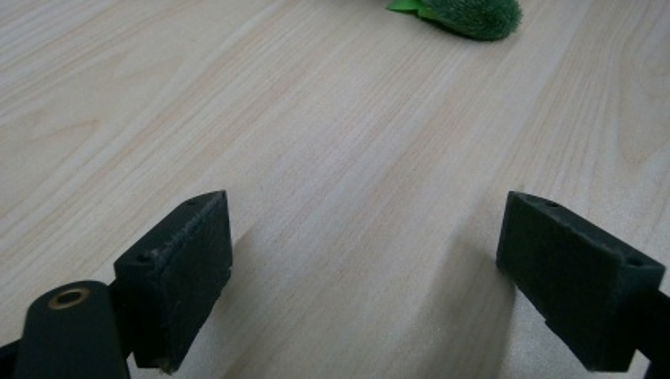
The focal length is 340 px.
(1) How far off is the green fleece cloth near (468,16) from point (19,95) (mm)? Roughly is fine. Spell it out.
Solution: One hundred eighty-three millimetres.
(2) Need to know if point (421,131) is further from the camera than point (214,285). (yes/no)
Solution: Yes.
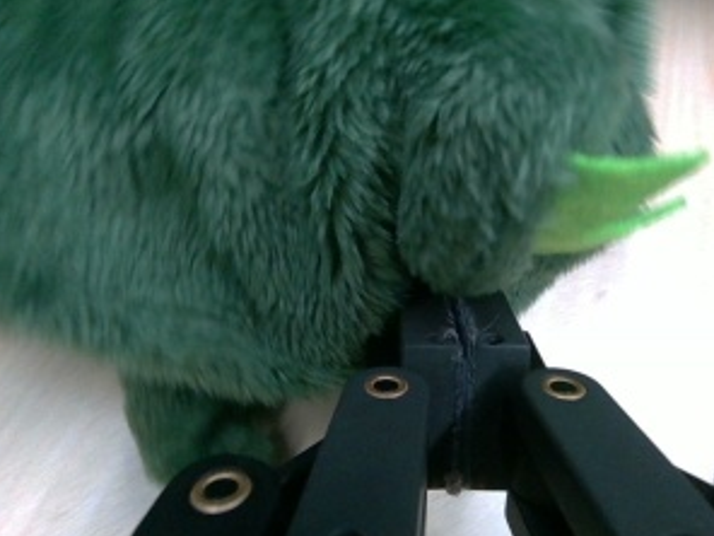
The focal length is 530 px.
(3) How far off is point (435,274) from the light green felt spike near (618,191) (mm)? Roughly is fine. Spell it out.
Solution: Thirty-two millimetres.
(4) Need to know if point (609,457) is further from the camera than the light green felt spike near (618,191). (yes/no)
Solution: No.
